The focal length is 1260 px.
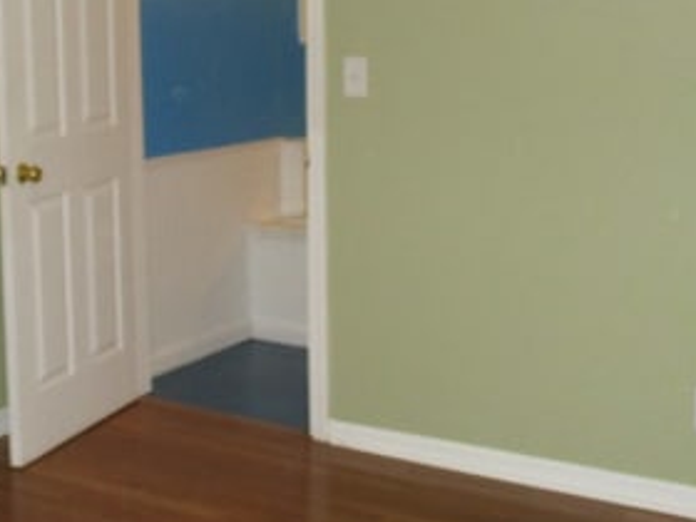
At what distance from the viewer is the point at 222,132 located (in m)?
5.16

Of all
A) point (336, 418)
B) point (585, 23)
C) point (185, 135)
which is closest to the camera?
point (585, 23)

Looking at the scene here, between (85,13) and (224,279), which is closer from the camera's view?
(85,13)

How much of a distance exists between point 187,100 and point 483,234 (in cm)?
164

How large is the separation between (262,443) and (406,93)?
125 cm

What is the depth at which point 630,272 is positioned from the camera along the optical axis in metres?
3.62

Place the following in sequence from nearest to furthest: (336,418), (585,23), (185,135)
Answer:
1. (585,23)
2. (336,418)
3. (185,135)

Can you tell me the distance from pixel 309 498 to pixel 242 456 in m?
0.40

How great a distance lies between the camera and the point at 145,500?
12.1ft

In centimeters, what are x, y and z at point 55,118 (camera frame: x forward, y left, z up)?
(391, 92, 45)

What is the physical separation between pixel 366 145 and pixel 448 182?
30 cm

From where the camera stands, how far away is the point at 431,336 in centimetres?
396

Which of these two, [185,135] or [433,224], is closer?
[433,224]

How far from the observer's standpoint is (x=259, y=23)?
529cm

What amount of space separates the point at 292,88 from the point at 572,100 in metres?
2.15

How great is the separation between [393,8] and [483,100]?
40 cm

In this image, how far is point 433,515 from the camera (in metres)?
3.64

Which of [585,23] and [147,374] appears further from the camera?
[147,374]

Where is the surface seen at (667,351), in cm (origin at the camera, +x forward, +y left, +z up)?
(361, -89, -25)

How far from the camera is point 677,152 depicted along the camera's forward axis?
11.4 ft

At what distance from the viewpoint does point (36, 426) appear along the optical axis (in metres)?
3.93

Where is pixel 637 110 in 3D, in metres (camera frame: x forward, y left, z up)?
(3.52, -0.80, 0.42)

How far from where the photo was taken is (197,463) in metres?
3.98
